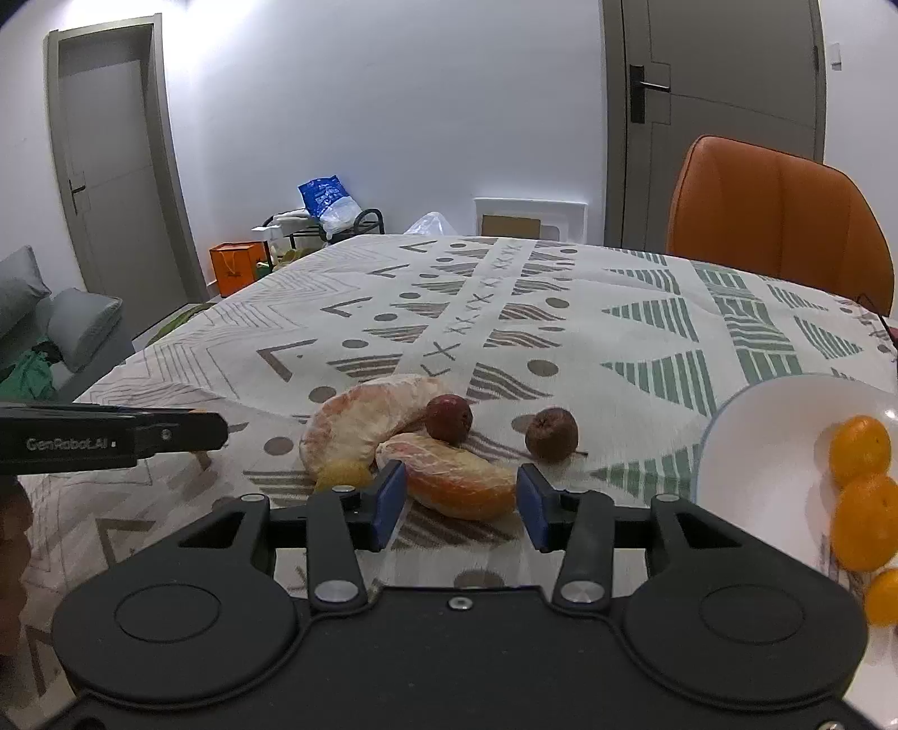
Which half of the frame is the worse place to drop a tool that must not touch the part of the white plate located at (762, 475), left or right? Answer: Right.
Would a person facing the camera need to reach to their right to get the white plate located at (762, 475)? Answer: No.
